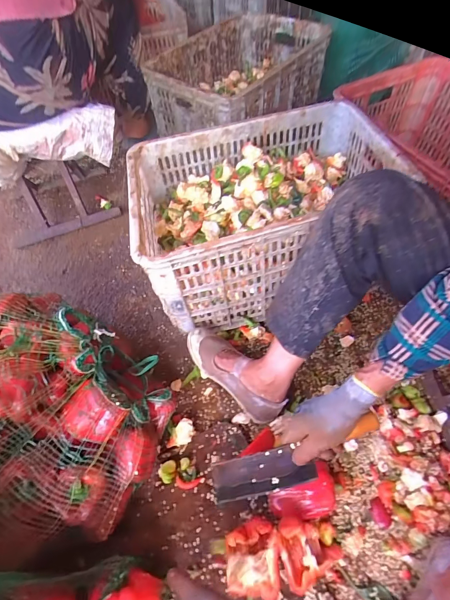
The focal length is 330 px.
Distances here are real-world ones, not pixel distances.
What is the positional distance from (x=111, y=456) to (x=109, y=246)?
64.8cm

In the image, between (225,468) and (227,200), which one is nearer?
(225,468)

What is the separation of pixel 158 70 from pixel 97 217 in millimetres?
470

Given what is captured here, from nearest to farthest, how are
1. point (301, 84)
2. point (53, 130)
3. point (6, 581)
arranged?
point (6, 581), point (53, 130), point (301, 84)

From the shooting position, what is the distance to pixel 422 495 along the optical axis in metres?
0.566

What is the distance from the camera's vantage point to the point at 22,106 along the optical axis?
0.658 metres

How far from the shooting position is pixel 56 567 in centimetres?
54.1

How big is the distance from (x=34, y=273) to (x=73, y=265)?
104 mm

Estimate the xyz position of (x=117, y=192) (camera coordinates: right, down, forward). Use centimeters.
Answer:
(-37.1, -37.4, 114.6)

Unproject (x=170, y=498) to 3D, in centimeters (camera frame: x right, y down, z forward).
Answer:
(-9.9, 35.9, 59.8)

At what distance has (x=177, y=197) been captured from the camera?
81.4 cm

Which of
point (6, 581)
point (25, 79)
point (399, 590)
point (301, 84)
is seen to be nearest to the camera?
point (6, 581)

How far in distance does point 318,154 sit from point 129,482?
853 mm

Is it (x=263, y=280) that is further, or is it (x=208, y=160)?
(x=208, y=160)

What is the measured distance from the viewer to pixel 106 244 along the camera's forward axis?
1.011 meters

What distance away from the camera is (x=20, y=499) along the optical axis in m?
0.472

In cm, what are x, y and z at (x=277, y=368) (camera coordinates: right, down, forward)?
(9.6, 12.6, 61.1)

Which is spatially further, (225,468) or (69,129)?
(69,129)

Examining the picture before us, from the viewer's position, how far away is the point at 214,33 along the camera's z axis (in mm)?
1145

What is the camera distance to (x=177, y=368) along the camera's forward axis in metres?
0.753

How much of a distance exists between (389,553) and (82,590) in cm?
47.5

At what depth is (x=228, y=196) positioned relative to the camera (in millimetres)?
708

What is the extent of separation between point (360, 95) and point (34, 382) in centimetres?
96.8
